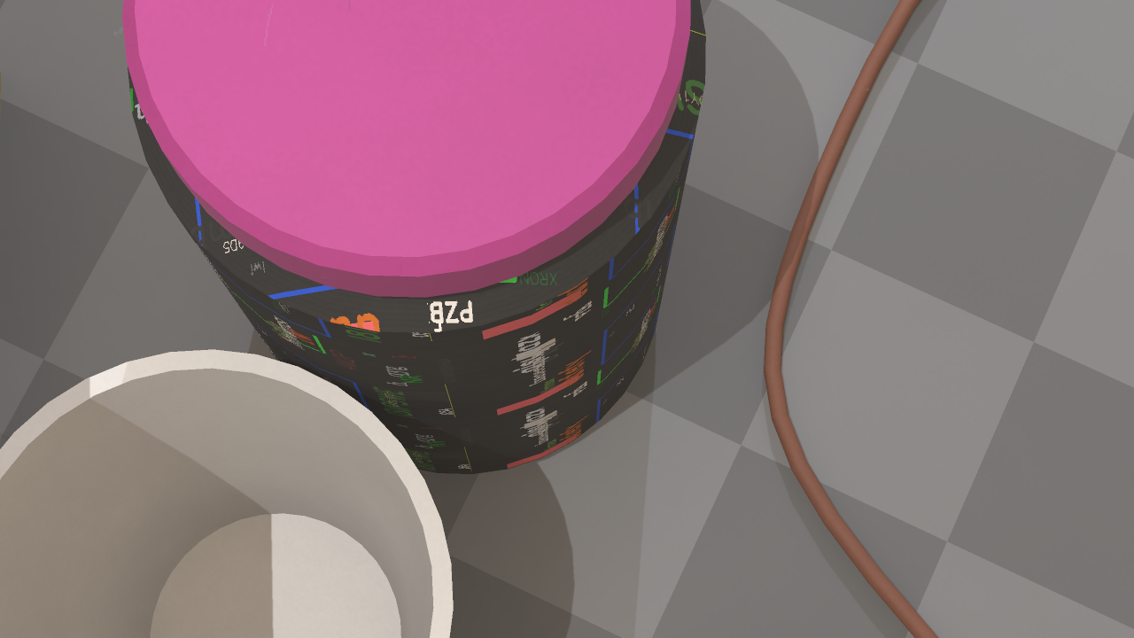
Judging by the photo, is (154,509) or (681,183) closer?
(681,183)

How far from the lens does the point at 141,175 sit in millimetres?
407

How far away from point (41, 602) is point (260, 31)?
0.12 meters

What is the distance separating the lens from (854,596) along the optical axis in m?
0.39

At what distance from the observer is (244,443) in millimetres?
344

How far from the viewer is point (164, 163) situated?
267mm

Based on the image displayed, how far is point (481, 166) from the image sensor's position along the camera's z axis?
24.8 centimetres

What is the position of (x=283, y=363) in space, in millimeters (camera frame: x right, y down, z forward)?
(-44, 7, 308)

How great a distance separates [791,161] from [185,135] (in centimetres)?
18.5

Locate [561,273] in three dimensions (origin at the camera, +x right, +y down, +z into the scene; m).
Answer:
(-0.001, -0.006, 0.264)

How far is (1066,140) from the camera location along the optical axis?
16.11 inches

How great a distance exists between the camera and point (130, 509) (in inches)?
13.82

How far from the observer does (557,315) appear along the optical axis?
276 millimetres

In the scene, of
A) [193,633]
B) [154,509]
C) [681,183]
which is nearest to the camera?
[681,183]

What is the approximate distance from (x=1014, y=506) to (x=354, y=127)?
194 mm

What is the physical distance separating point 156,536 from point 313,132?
0.467 feet

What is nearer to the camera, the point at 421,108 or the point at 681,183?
the point at 421,108

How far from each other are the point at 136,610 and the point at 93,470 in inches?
2.16

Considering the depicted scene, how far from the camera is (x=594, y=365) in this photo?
1.083ft

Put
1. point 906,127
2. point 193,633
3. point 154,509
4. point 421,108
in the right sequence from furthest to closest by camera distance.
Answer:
point 906,127 > point 193,633 > point 154,509 > point 421,108

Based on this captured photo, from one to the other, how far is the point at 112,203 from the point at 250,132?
0.544ft

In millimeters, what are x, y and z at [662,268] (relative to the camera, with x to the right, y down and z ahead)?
(16, -8, 324)
